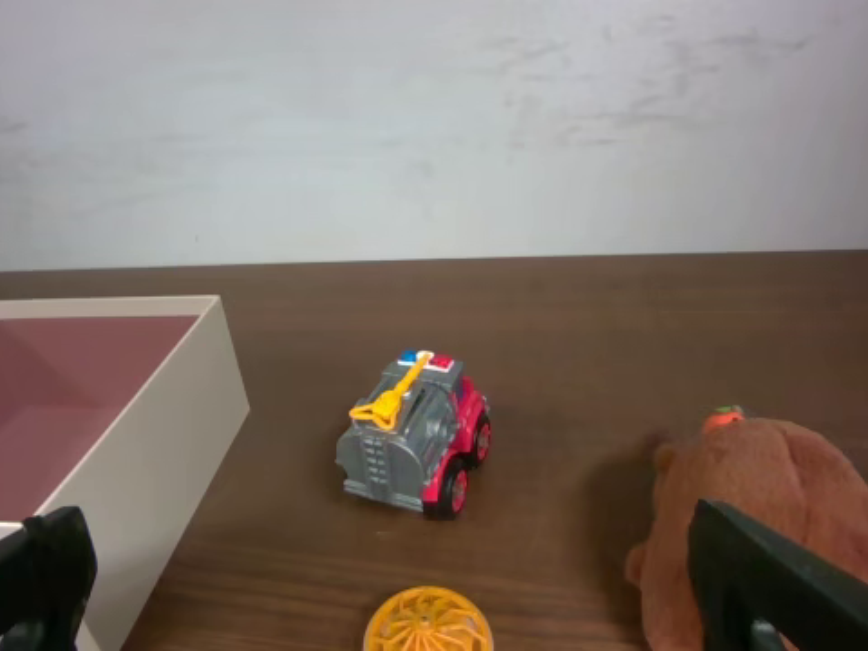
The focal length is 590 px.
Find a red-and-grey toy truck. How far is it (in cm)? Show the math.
Position in the image: (418, 436)
Endpoints: (394, 503), (442, 357)
Apparent size = √((442 − 394)² + (503 − 357)²) = 154 px
True size ≈ 8.3 cm
Distance = focal length × true size ÷ apparent size = 590 × 8.3 ÷ 154 = 31.8 cm
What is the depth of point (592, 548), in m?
0.29
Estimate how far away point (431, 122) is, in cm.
56.8
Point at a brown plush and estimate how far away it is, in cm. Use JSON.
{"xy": [760, 463], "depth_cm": 22.1}
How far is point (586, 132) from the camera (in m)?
0.55
